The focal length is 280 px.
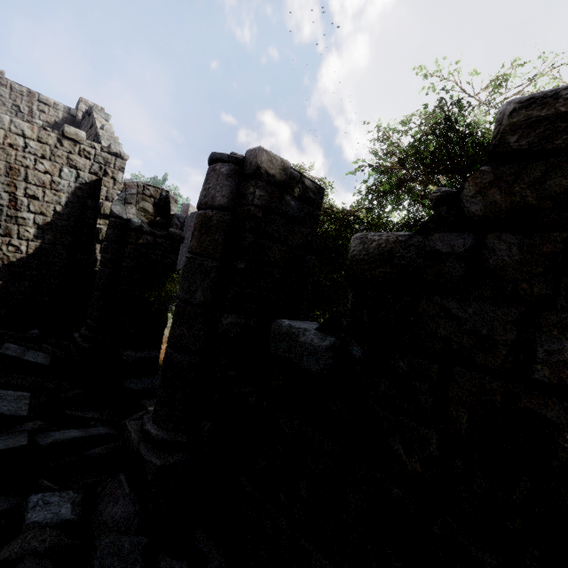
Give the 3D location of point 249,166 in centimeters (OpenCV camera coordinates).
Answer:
(-42, -144, 348)

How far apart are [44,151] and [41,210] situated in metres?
2.01

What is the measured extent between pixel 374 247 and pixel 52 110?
73.3ft

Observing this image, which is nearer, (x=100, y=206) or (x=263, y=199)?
(x=263, y=199)

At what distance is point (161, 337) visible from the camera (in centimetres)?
763

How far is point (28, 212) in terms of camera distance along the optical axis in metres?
9.62

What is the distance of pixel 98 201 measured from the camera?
10508 millimetres

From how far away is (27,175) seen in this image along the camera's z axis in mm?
9469

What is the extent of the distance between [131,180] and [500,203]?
8.22 m

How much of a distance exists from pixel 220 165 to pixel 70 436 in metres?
4.17

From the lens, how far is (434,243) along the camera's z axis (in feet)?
7.02

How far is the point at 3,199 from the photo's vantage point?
361 inches

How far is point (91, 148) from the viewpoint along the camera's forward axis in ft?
34.6

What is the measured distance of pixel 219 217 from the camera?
11.6 feet

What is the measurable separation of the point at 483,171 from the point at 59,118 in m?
22.8

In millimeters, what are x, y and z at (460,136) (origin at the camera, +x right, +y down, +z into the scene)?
(2054, -1723, 3311)

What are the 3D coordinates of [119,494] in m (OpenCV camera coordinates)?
(-1.90, 2.43, 3.28)

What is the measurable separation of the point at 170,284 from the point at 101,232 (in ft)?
16.4

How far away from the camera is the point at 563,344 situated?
1.60m
